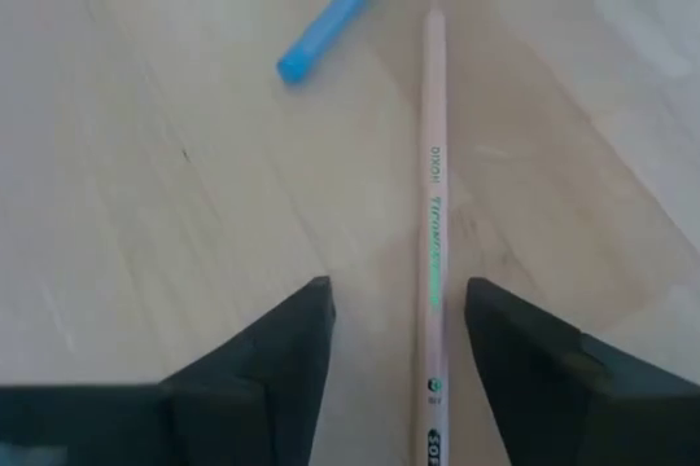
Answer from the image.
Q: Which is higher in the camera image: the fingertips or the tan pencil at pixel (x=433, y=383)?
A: the fingertips
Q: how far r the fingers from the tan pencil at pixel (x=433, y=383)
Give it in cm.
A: 2.8
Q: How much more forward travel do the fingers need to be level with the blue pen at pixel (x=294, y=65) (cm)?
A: 1.0
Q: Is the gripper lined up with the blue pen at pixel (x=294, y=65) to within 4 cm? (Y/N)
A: N
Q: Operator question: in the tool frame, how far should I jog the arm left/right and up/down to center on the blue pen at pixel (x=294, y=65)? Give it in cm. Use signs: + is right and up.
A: [-2.7, 5.8]
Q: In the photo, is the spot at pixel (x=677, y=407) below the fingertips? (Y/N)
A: Y
